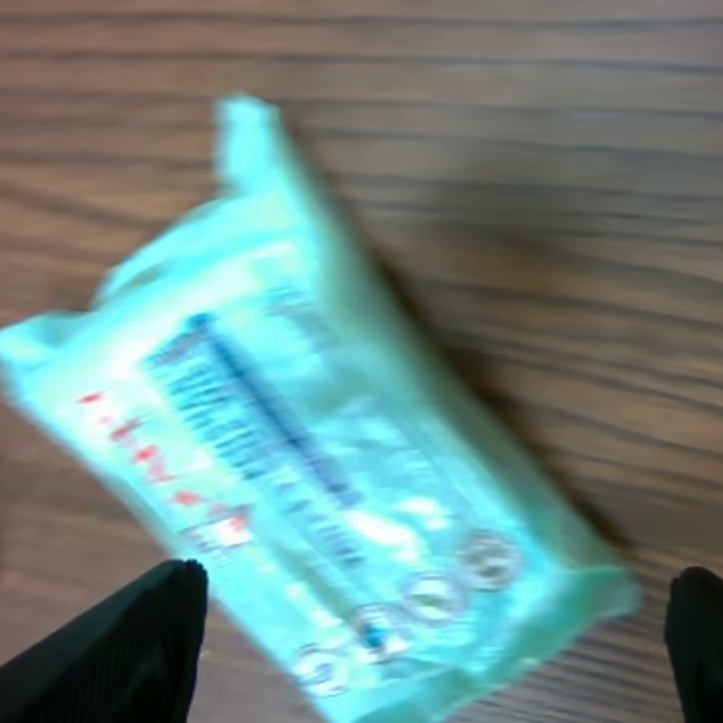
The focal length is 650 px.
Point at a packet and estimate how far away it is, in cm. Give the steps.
Pixel: (248, 392)
Edge pixels: (174, 549), (431, 353)
Size in pixels = √((431 − 174)² + (549 − 353)²) = 323 px
Physical size ≈ 6.9 cm
Distance from the camera = focal length × physical size ÷ size in pixels = 650 × 6.9 ÷ 323 = 13.9 cm
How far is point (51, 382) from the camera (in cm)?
13.2
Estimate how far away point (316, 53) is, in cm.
13.8
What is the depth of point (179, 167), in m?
0.145
